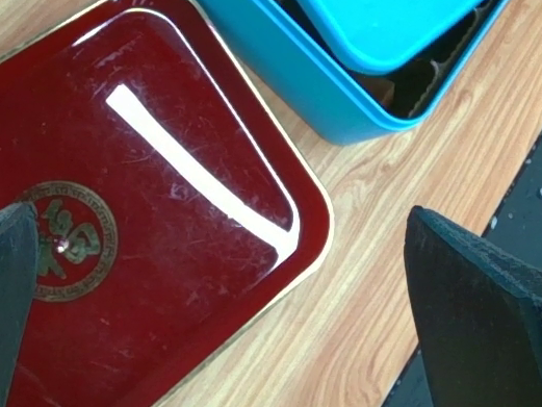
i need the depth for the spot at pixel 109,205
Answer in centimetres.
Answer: 32.1
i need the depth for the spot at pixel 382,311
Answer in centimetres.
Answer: 38.3
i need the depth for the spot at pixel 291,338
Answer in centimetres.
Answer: 36.0
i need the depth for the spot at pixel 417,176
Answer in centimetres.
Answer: 39.8
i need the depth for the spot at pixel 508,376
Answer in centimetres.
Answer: 10.1
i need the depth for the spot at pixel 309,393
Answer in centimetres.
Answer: 36.2
